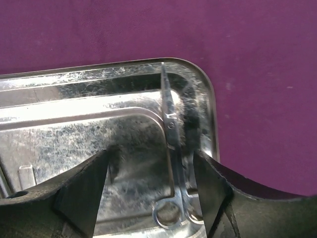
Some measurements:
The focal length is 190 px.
left or right from the gripper to the tray @ (74, 129):
left
forward reach from the jaw tips to the tray @ (74, 129) (inches):
0.6
